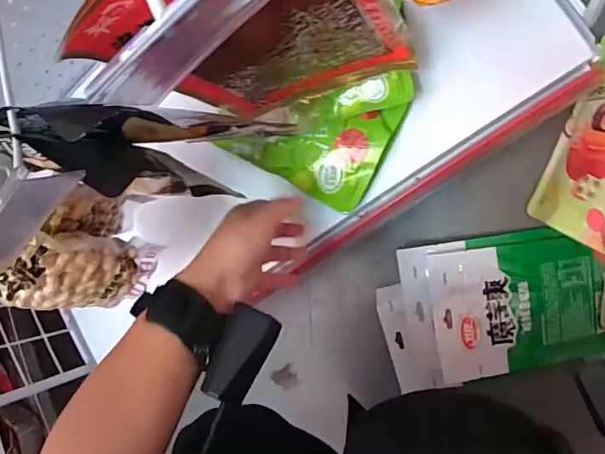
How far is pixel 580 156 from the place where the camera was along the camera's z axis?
1.494 ft

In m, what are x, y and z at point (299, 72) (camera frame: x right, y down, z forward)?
(-0.006, -0.120, 0.401)

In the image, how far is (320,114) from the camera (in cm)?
48.0

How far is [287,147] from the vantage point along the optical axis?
0.500m

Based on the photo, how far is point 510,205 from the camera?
0.617 meters

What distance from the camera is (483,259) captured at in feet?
1.876

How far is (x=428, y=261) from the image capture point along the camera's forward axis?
58.8 cm

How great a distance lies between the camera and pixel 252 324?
352 millimetres

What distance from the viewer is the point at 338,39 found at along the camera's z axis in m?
0.349

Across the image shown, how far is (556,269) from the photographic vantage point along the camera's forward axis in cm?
55.2
